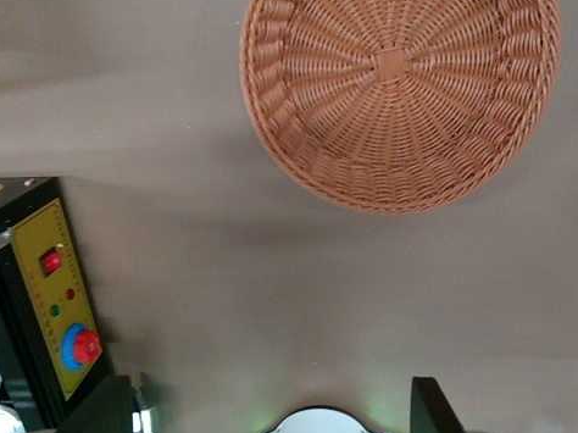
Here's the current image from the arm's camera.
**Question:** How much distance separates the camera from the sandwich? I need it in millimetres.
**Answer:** I'd need a view that shows the sandwich, and this one doesn't.

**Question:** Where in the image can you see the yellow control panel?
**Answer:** (55, 312)

